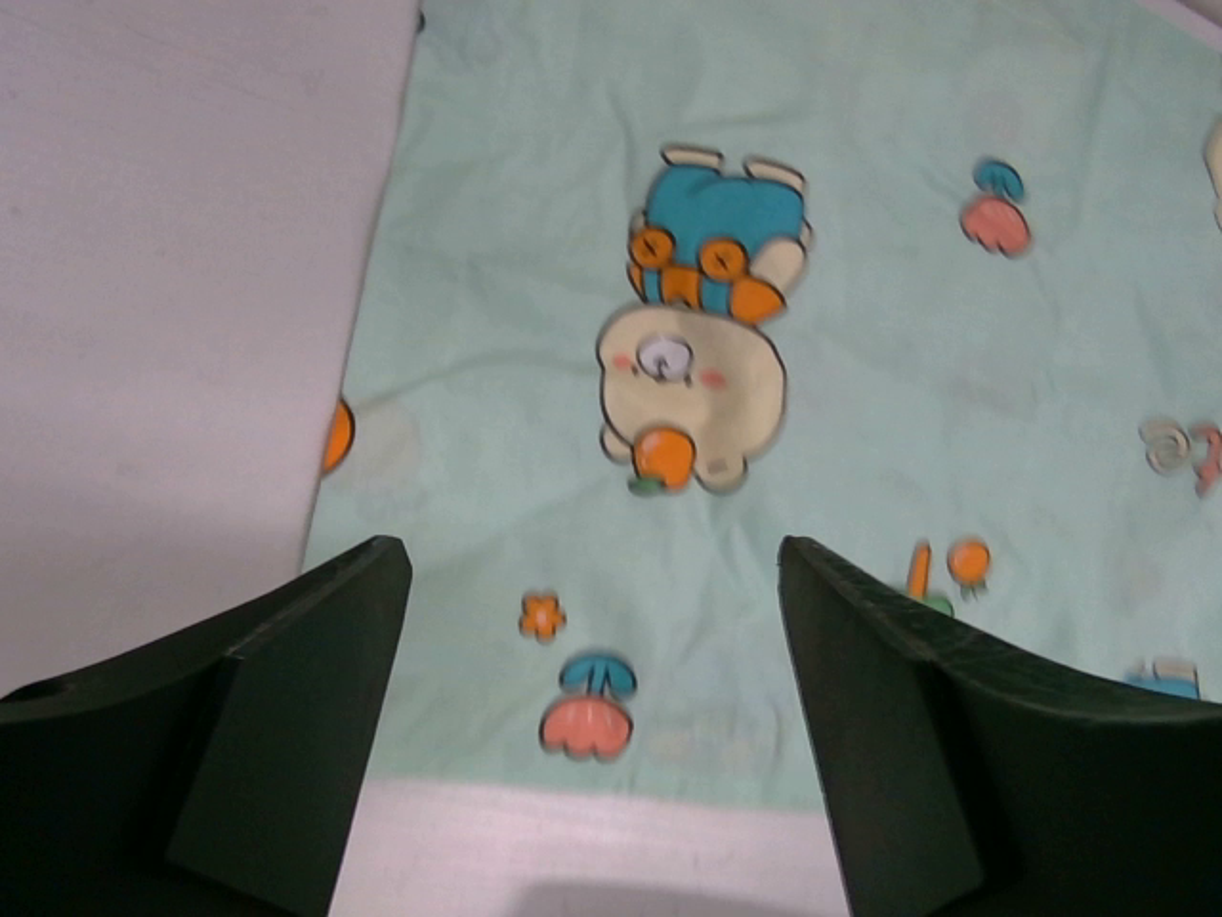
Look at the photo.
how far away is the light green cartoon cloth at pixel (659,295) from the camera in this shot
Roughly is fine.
Estimated at 26 cm.

